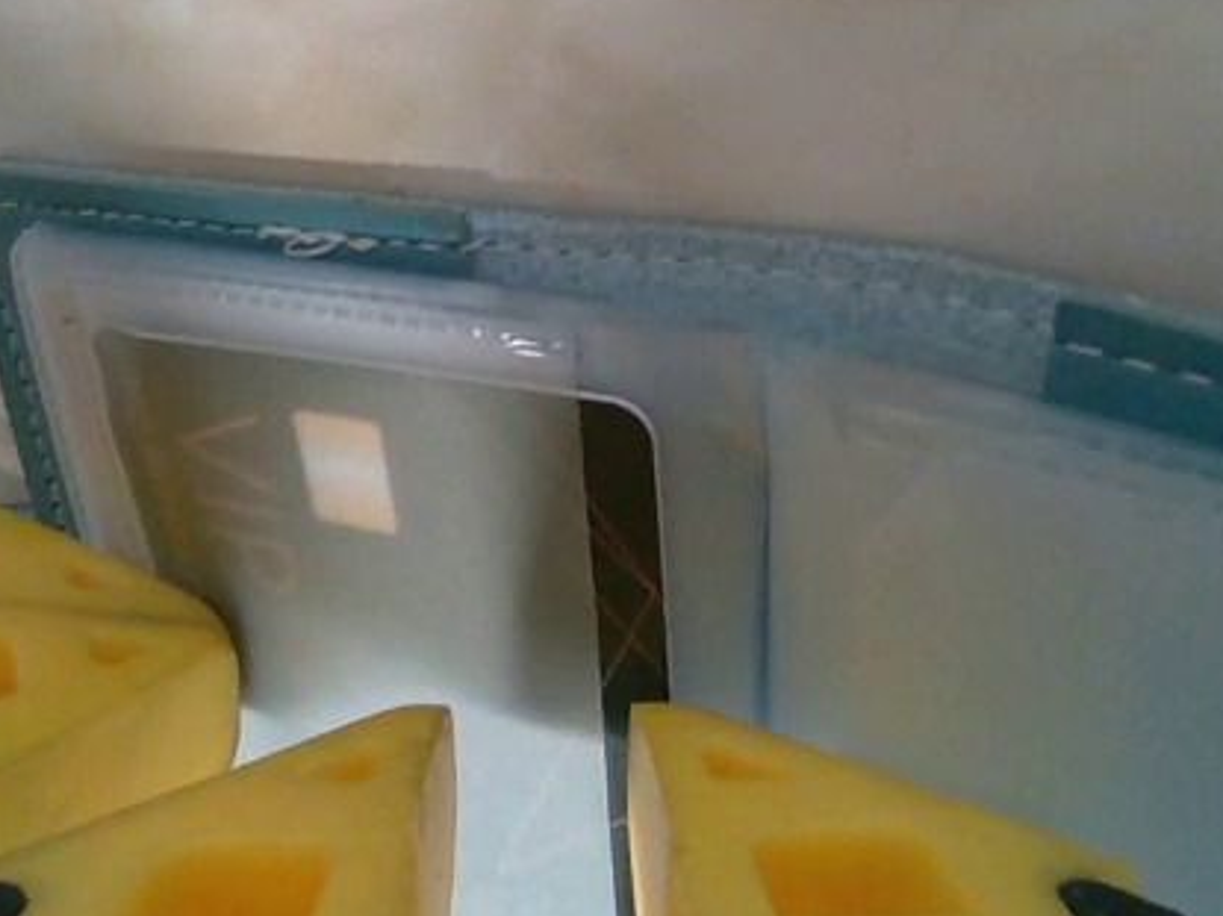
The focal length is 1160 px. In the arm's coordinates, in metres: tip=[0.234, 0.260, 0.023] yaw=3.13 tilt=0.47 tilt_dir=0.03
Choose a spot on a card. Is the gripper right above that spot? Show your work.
Card: at (623, 546)
Where the gripper would land: (630, 624)
Offset right in the picture ≈ -0.001 m
Offset up in the picture ≈ 0.009 m
Picture right, in the arm's axes = (cos(yaw), sin(yaw)) = (cos(3.13), sin(3.13)) = (-1.000, 0.012)
Picture up, in the arm's axes = (-sin(yaw), cos(yaw)) = (-0.012, -1.000)
Move = offset right × picture right + offset up × picture up = -0.001 × (-1.000, 0.012) + 0.009 × (-0.012, -1.000) = (0.001, -0.009) m
Target = tip + move = (0.234, 0.260) + (0.001, -0.009) = (0.235, 0.251) m
Length of the move = √(0.001² + (-0.009)²) = 0.009 m
Lined up (within 0.02 m)? 0.009 < 0.02, so yes
